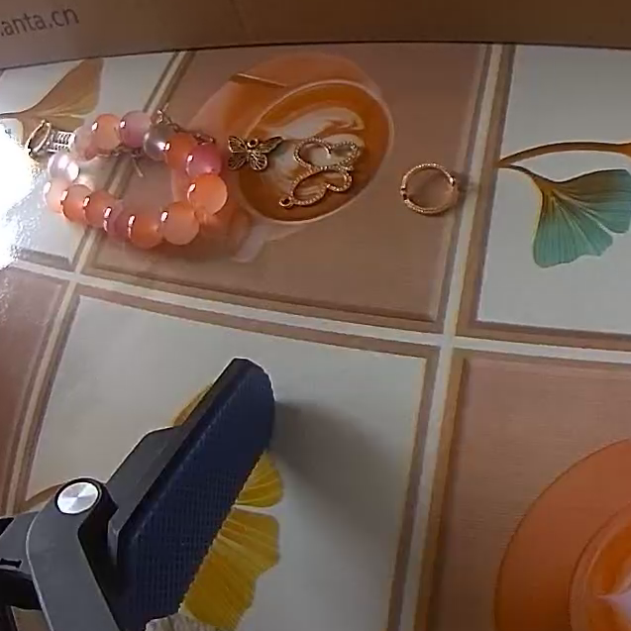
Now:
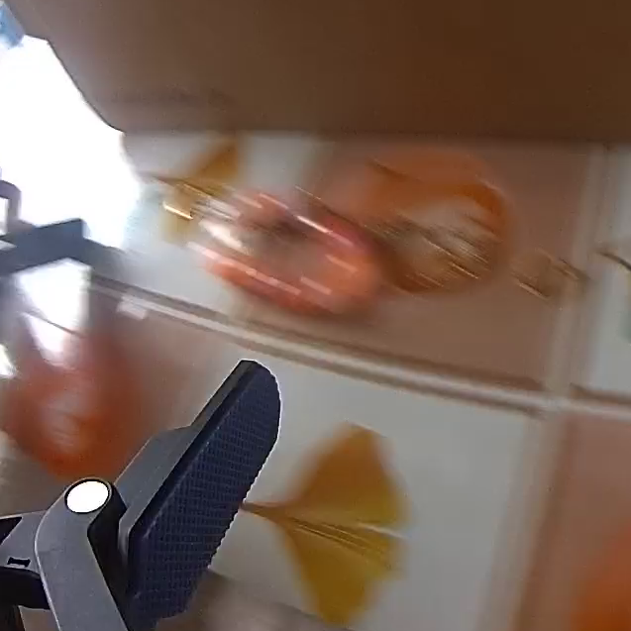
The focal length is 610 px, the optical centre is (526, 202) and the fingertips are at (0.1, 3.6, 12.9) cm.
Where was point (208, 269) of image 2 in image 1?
[55, 210]
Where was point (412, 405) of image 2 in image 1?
[285, 354]
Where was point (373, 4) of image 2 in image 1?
out of view
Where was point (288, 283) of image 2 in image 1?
[140, 219]
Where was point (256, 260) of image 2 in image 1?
[102, 193]
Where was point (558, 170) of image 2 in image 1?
[445, 71]
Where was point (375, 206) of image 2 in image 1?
[236, 121]
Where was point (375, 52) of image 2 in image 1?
out of view
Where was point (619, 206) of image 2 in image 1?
[517, 109]
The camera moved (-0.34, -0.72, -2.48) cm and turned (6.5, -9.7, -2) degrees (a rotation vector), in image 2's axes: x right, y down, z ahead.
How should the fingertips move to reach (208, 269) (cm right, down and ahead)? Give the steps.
Same point in image 1: (55, 210)
Lens distortion: too large to triangulate
Depth by eye ≈ 17.3 cm
Right of the camera ≈ -10.0 cm
Down from the camera ≈ 2.1 cm
From the fingertips = (right, down, depth) - fingertips = (-10.0, 2.1, 17.3) - (0.1, 3.6, 12.9) = (-10.1, -1.5, 4.4) cm
Is that point where the fingertips would close? no
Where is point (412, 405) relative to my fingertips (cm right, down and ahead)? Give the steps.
Same point in image 1: (285, 354)
Lens distortion: too large to triangulate
Depth by eye ≈ 14.1 cm
Right of the camera ≈ -2.8 cm
Down from the camera ≈ 5.0 cm
From the fingertips = (right, down, depth) - fingertips = (-2.8, 5.0, 14.1) - (0.1, 3.6, 12.9) = (-2.9, 1.4, 1.2) cm
Is that point where the fingertips would close? maybe
